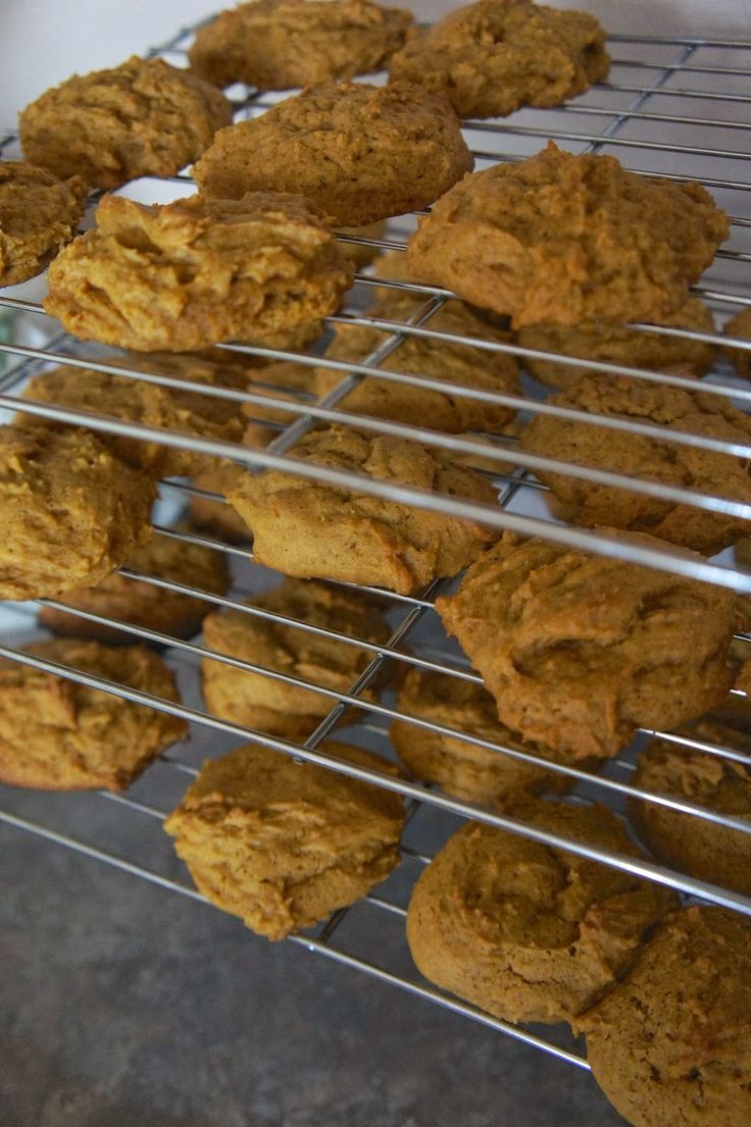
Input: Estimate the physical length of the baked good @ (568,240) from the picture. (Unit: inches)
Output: 2.6 inches
